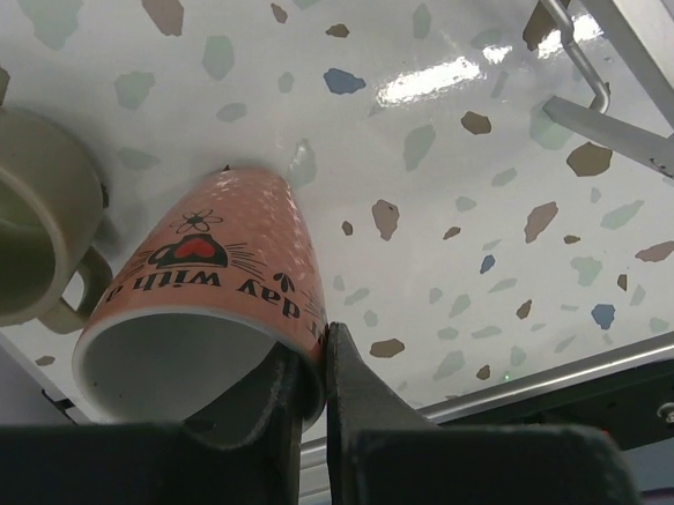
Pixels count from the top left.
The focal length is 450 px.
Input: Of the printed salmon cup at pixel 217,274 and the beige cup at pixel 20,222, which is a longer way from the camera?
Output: Looks like the beige cup.
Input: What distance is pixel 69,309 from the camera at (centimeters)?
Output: I'd estimate 16.3 centimeters.
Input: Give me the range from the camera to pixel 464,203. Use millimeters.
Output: 205 millimeters from the camera.
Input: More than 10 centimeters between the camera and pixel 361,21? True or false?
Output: True
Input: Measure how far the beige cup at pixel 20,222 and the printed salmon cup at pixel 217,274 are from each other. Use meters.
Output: roughly 0.124 meters
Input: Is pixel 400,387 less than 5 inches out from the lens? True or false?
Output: False
